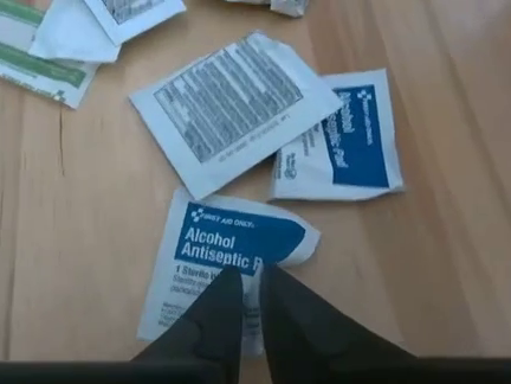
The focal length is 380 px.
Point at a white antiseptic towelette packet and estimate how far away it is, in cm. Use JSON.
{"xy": [336, 165], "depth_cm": 12.8}
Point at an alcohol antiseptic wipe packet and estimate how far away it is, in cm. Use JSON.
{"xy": [71, 37], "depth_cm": 14.6}
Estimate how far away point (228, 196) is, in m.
0.127
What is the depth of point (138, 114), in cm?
13.8
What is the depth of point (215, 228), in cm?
12.2
